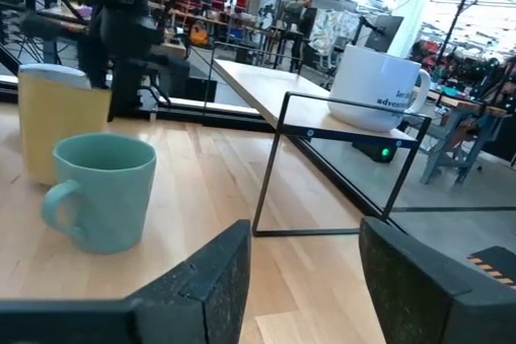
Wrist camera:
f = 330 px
Of the sage green mug seen at (99, 193) and the cream-yellow mug seen at (59, 121), the camera is closer to the sage green mug.
To fit around the sage green mug seen at (99, 193), the fingers should spread 3.1 inches.
The actual length of the sage green mug seen at (99, 193) is close to 4.5 inches.
